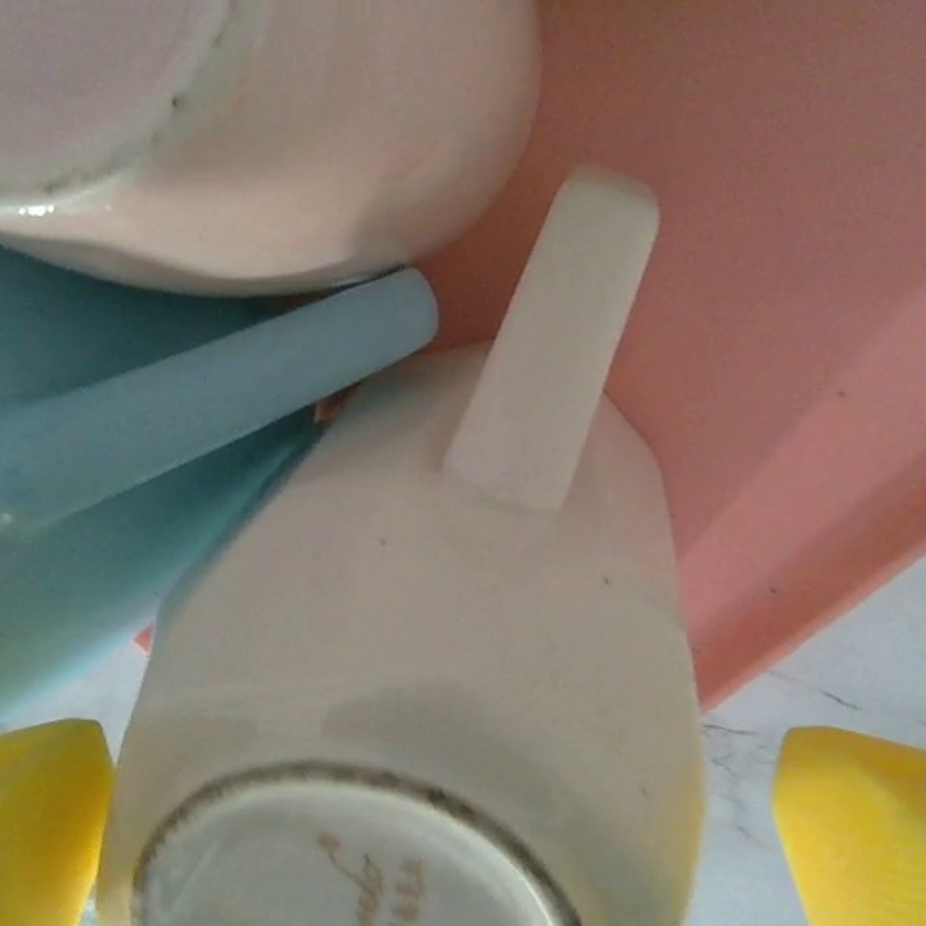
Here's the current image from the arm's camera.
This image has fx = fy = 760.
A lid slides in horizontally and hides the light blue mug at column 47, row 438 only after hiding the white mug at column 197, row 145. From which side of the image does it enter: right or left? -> Right
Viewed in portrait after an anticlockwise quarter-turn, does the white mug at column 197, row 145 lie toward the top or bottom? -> Bottom
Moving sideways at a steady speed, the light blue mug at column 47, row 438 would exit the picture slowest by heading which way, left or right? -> Right
